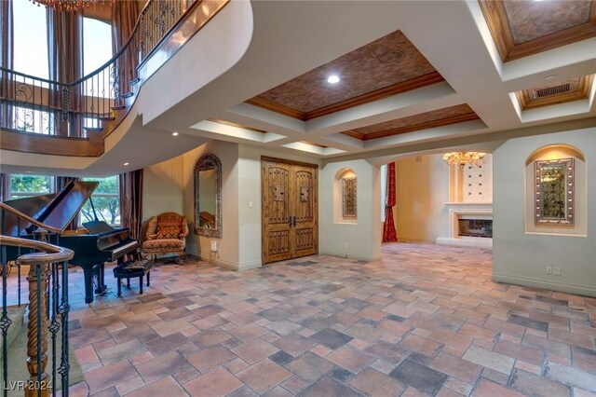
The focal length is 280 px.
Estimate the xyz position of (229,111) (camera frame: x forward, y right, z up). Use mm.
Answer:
(3709, -918, 1168)

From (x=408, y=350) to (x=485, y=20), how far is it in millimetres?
2863

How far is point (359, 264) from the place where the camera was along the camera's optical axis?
6.32m

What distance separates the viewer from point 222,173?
20.2 ft

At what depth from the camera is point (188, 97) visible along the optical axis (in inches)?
117

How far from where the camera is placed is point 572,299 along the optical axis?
3980 millimetres

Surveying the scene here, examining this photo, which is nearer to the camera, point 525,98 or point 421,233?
point 525,98

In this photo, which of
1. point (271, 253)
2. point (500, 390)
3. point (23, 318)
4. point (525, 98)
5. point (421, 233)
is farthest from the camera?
point (421, 233)

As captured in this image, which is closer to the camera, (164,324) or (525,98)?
(164,324)

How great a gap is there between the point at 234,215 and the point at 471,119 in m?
4.78

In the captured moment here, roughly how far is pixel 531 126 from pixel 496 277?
2613 mm

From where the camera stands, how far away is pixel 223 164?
6137mm

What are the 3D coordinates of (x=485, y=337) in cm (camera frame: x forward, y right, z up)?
(285, 194, -144)

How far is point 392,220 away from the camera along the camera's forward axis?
34.2ft

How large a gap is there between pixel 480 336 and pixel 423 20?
301cm

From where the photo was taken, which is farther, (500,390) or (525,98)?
(525,98)

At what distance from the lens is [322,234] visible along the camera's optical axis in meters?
7.55

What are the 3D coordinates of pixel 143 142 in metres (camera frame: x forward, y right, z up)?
(4.55, -2.54, 0.93)

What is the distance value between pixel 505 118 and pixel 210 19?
13.8 ft

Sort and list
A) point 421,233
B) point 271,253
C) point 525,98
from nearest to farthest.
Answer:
point 525,98
point 271,253
point 421,233

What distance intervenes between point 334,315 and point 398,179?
8.54 m

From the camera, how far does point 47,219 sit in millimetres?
3504

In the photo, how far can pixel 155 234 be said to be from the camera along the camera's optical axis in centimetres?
673
